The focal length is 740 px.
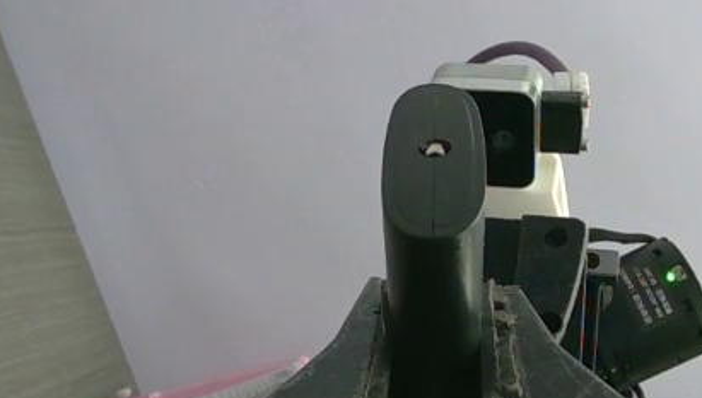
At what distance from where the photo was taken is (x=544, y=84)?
10.45 inches

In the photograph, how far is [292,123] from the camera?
0.865 meters

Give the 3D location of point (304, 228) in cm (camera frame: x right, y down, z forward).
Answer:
(-4.9, 3.3, 85.8)

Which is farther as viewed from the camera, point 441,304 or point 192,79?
point 192,79

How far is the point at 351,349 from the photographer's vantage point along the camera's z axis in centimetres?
10.5

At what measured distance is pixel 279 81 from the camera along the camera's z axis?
869 millimetres

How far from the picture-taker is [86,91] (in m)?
0.891

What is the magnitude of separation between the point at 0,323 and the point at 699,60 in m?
0.759

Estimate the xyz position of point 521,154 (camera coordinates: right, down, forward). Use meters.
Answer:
(0.064, -0.017, 0.270)

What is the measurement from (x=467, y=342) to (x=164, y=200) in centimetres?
80.7

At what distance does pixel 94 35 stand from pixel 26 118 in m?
0.126

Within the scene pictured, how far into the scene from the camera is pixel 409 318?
0.099 metres

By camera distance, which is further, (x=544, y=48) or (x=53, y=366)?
(x=544, y=48)

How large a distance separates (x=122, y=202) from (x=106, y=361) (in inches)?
7.29

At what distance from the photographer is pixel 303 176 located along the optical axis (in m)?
0.861

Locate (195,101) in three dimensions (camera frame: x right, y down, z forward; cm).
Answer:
(-17.2, -11.1, 87.8)

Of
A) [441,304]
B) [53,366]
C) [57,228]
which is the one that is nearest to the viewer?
[441,304]

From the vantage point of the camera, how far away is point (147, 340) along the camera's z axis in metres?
0.869

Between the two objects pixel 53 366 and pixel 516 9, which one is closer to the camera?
pixel 53 366

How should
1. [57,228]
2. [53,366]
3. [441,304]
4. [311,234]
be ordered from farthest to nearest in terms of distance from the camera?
[311,234] > [57,228] > [53,366] > [441,304]

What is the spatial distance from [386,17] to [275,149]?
198 millimetres

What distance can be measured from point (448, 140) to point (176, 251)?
0.798 m

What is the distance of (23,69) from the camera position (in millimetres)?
899
